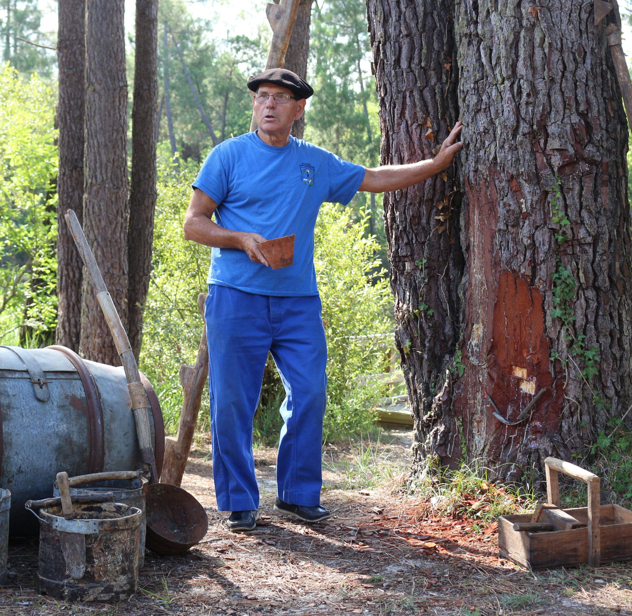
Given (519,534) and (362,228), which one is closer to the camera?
(519,534)

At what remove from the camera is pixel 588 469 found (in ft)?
9.93

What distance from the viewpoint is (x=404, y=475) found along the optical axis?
3809 millimetres

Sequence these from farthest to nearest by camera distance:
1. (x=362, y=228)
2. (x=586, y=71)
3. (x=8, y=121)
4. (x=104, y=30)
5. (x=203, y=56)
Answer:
(x=203, y=56), (x=8, y=121), (x=362, y=228), (x=104, y=30), (x=586, y=71)

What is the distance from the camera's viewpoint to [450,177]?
3504 millimetres

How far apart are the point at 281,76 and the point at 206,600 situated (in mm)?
2446

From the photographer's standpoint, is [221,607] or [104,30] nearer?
[221,607]

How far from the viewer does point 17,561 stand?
2799mm

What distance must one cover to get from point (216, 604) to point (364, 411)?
4393mm

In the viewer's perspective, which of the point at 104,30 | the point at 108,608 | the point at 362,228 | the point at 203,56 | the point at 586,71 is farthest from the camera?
the point at 203,56

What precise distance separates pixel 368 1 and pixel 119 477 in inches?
114

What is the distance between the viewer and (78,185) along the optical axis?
669 cm

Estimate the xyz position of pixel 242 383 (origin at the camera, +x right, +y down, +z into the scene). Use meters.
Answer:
(-0.37, 0.38, 3.27)

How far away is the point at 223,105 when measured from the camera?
34125 mm

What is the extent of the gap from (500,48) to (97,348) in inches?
171

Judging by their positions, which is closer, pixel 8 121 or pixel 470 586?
pixel 470 586

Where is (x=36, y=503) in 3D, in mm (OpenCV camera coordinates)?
(-1078, 756, 2506)

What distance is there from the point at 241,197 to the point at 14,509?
5.78 feet

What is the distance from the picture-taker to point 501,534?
276cm

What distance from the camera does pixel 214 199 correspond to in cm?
325

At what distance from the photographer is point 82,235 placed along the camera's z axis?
3.35 m

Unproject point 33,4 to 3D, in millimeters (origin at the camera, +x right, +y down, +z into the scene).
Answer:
(-15785, -16957, 36219)

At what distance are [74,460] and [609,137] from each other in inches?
115
